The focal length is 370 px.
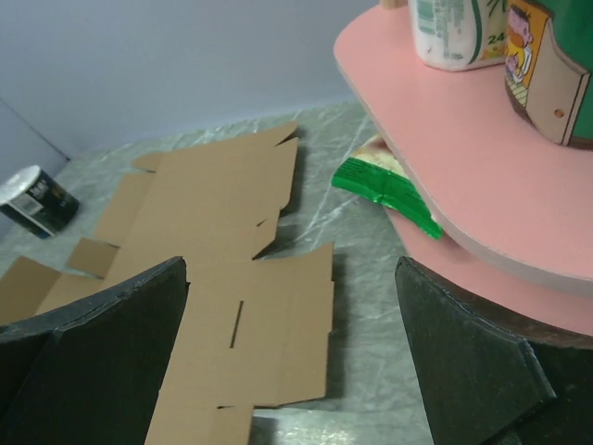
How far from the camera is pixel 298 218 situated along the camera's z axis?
50.9 cm

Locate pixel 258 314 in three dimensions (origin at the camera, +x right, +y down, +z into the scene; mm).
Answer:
(-52, 111, 429)

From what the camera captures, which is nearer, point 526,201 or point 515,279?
point 526,201

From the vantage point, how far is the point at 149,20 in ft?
2.06

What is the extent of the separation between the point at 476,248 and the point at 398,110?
0.13 meters

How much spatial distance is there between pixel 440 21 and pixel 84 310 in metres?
0.28

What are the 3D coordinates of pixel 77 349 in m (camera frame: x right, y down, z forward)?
(-0.049, 0.028, 0.078)

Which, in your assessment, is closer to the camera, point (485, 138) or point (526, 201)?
point (526, 201)

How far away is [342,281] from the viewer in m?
0.42

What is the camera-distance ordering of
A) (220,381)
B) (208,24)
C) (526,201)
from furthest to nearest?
1. (208,24)
2. (220,381)
3. (526,201)

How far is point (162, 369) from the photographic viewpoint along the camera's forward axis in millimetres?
123

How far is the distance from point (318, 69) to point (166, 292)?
0.60m

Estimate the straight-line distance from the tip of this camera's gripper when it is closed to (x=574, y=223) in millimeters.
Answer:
136

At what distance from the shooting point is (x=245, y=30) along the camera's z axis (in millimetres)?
611

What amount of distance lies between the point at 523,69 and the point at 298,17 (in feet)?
1.55

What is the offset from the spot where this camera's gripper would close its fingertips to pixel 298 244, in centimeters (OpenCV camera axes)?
(-0.1, 1.3, 33.0)

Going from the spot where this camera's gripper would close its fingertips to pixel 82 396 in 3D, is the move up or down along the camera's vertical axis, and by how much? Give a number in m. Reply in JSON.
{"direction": "down", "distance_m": 0.020}

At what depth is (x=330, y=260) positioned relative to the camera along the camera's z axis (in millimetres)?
426

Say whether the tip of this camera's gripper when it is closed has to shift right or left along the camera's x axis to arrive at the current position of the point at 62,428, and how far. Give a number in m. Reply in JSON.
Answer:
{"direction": "left", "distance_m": 0.045}

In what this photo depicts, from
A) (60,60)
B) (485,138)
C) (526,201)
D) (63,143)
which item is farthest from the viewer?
(63,143)

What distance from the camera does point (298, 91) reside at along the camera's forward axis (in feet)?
2.26

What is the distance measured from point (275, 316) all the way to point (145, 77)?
0.57m

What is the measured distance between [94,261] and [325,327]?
408 mm

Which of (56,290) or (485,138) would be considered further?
(56,290)

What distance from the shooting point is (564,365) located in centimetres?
5.3

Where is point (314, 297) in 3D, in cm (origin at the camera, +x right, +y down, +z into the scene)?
(1.3, 8.7, 41.7)

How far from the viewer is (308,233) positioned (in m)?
0.49
